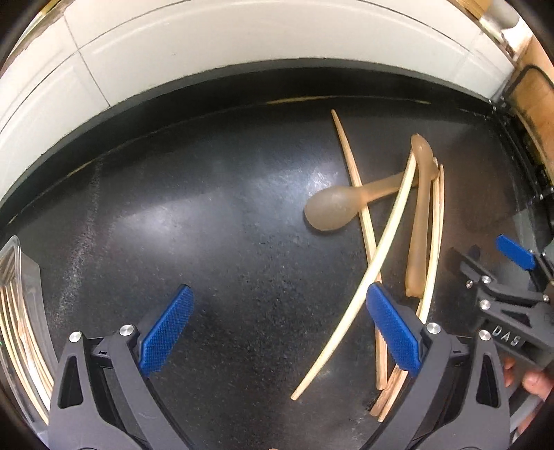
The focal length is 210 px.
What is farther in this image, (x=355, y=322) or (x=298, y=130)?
(x=298, y=130)

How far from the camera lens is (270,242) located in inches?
5.64

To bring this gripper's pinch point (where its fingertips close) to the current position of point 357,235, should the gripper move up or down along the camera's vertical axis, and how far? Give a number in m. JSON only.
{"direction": "up", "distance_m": 0.026}

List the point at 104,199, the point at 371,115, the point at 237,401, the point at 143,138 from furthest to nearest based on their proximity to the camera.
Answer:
the point at 371,115 → the point at 143,138 → the point at 104,199 → the point at 237,401

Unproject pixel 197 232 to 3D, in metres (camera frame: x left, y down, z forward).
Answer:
(0.056, 0.005, 0.142)

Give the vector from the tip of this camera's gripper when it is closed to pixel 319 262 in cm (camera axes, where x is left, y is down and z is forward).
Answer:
(-2.9, -0.9, 1.0)

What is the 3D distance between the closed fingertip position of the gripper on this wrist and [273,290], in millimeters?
8

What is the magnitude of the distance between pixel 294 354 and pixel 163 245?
117 mm

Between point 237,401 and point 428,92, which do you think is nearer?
point 237,401

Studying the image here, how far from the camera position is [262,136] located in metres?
0.172

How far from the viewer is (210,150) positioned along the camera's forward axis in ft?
0.540

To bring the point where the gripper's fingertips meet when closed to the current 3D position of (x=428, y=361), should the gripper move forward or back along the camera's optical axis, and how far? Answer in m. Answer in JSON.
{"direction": "back", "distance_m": 0.084}

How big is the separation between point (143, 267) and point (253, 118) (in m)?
0.157

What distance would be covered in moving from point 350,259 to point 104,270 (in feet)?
0.628

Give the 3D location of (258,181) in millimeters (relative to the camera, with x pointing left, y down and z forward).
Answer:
(14, -32, 157)

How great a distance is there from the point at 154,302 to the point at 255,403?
9.8 centimetres

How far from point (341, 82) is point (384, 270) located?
0.187 meters

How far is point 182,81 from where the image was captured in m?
0.145

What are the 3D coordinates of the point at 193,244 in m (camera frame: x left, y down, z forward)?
(0.058, 0.014, 0.139)

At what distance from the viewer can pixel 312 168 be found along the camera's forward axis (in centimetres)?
16.4

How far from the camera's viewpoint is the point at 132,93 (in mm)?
132

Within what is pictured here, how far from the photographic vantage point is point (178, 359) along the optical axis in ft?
0.368

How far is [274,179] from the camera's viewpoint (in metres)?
0.159

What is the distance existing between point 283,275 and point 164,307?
3.04 inches

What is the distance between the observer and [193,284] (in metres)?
0.131

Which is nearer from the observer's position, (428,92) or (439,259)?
(439,259)

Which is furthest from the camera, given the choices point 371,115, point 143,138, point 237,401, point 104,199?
point 371,115
